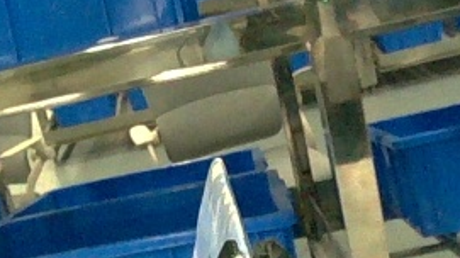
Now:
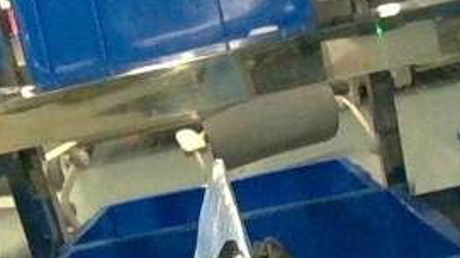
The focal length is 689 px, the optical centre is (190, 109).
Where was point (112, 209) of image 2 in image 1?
[57, 192]
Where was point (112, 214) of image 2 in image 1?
[56, 196]
